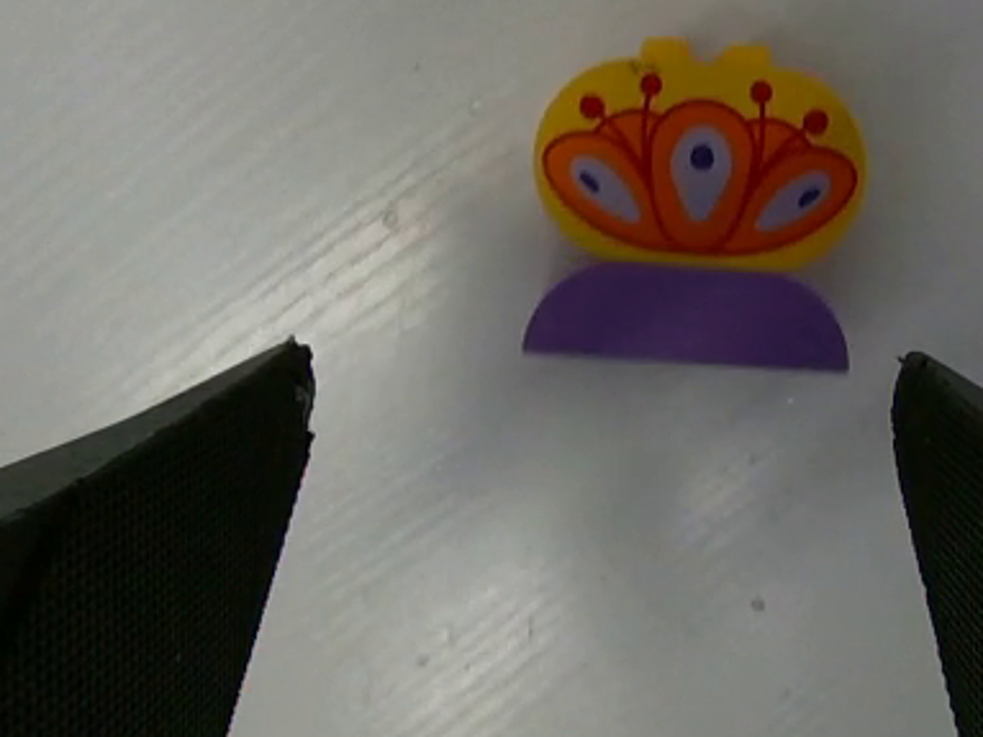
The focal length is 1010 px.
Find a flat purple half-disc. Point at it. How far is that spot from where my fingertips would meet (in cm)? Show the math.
Where the fingertips would meet: at (598, 367), depth ~ 14.9 cm
Flat purple half-disc: at (686, 319), depth ~ 19.3 cm
Forward = object depth - fingertip depth = 19.3 - 14.9 = 4.4 cm
Right of the fingertips ~ 1.5 cm
Down from the fingertips ~ -0.4 cm
Straight-line distance = sqrt(forward**2 + right**2 + down**2) = sqrt(4.4**2 + 1.5**2 + (-0.4)**2) = 4.7 cm
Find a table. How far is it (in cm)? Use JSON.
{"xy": [78, 11], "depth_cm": 21.5}
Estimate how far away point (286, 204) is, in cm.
22.0
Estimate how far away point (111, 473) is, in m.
0.10
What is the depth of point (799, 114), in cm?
19.0
